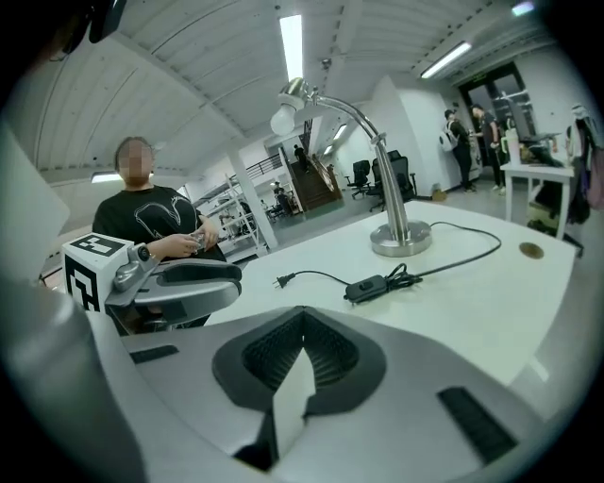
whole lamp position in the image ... (x=400, y=237)
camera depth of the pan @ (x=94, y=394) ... not in view
